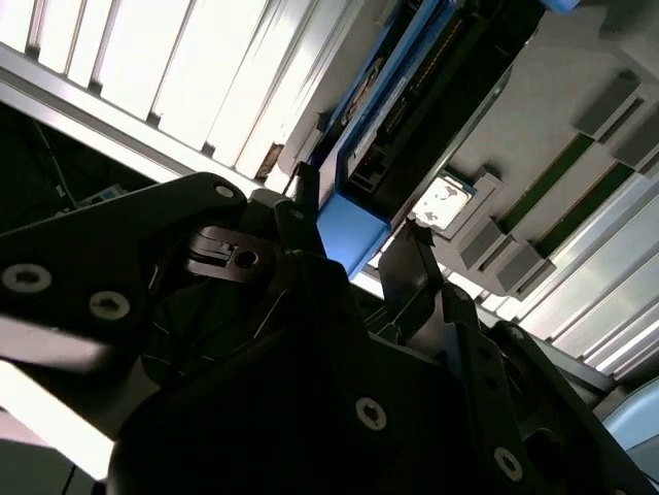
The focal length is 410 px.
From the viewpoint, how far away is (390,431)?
0.204ft

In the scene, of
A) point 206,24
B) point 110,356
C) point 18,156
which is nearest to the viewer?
point 110,356

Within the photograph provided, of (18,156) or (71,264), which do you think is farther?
(18,156)

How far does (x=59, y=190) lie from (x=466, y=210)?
1267mm

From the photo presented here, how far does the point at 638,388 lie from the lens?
33.7 cm

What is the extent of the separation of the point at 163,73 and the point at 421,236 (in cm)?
20.4

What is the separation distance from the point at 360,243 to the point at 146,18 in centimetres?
21.1

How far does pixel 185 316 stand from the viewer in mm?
1341

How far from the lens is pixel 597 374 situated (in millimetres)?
368

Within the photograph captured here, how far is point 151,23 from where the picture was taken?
0.789 ft

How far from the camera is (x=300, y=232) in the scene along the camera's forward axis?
0.107 meters

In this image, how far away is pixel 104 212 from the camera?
0.080 metres

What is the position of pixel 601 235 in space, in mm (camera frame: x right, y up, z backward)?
(204, 7, -300)

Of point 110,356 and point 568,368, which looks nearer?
point 110,356

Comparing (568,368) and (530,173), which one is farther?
(568,368)

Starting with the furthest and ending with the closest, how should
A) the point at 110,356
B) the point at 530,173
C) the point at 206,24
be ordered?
the point at 530,173
the point at 206,24
the point at 110,356

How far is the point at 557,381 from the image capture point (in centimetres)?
10.4

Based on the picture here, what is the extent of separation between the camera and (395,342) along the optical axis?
124mm

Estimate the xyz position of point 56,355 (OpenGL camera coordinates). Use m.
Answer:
(-0.040, -0.016, -0.059)

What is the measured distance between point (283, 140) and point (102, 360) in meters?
0.231

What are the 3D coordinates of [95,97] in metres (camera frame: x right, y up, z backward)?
(-0.151, 0.096, -0.262)

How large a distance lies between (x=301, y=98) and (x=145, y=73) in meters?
0.099

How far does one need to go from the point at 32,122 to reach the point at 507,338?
4.398ft
